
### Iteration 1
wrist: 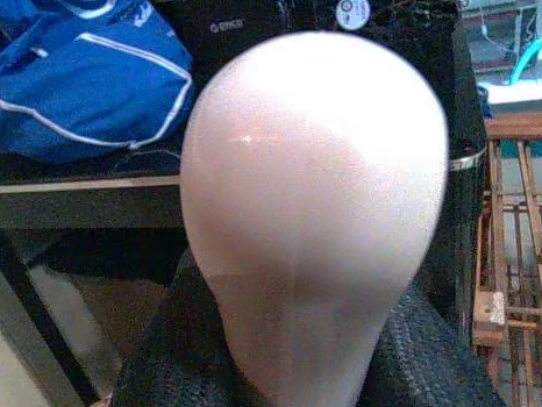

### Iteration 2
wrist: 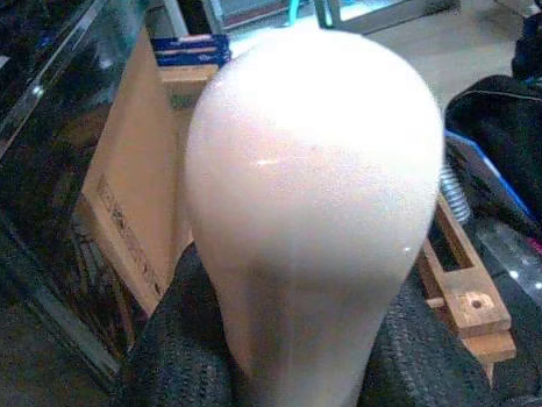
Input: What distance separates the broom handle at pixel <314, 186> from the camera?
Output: 55 millimetres
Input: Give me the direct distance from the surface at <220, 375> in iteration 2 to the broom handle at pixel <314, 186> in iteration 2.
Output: 28 millimetres
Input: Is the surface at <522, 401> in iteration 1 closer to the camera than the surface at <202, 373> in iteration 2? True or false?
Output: false
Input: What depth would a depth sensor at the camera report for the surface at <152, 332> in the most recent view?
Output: 66 millimetres
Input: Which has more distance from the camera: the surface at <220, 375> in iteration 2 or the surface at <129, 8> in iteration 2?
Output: the surface at <129, 8> in iteration 2
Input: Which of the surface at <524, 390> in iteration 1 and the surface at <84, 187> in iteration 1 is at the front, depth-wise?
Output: the surface at <84, 187> in iteration 1
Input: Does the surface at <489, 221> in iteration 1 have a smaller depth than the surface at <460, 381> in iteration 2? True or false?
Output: false
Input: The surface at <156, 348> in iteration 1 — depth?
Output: 63 millimetres
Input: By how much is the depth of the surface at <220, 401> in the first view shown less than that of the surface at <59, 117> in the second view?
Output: 231 millimetres
